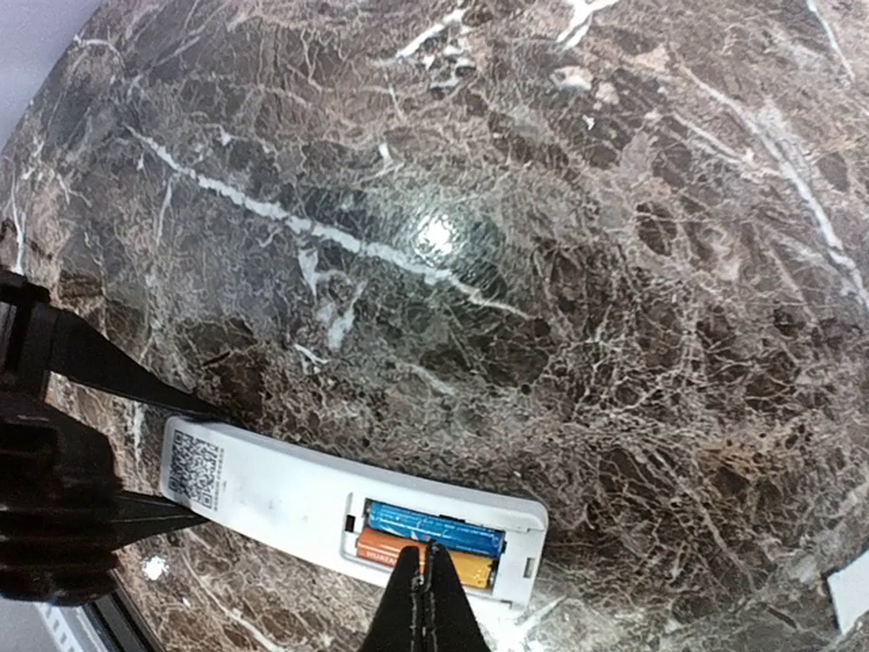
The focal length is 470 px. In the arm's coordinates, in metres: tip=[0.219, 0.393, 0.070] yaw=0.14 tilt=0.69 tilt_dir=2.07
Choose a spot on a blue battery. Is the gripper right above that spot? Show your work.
Blue battery: at (466, 537)
Going straight down, the gripper lands at: (459, 525)
Offset right in the image ≈ 0.002 m
Offset up in the image ≈ -0.004 m
Image right, in the arm's axes = (cos(yaw), sin(yaw)) = (cos(0.14), sin(0.14)) = (0.990, 0.140)
Image up, in the arm's axes = (-sin(yaw), cos(yaw)) = (-0.140, 0.990)
Move = offset right * image right + offset up * image up = 0.002 * (0.990, 0.140) + (-0.004) * (-0.140, 0.990) = (0.003, -0.004) m
Target = tip + move = (0.219, 0.393) + (0.003, -0.004) = (0.222, 0.389) m
Distance to move = sqrt(0.003^2 + (-0.004)^2) = 0.005 m
Lined up (within 0.02 m)? 0.005 < 0.02, so yes
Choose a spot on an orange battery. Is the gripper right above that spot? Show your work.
Orange battery: at (375, 546)
Going straight down, the gripper lands at: (459, 525)
Offset right in the image ≈ -0.027 m
Offset up in the image ≈ -0.009 m
Image right, in the arm's axes = (cos(yaw), sin(yaw)) = (cos(0.14), sin(0.14)) = (0.990, 0.140)
Image up, in the arm's axes = (-sin(yaw), cos(yaw)) = (-0.140, 0.990)
Move = offset right * image right + offset up * image up = -0.027 * (0.990, 0.140) + (-0.009) * (-0.140, 0.990) = (-0.025, -0.013) m
Target = tip + move = (0.219, 0.393) + (-0.025, -0.013) = (0.194, 0.380) m
Distance to move = sqrt((-0.025)^2 + (-0.013)^2) = 0.028 m
Lined up (within 0.02 m)? 0.028 >= 0.02, so no
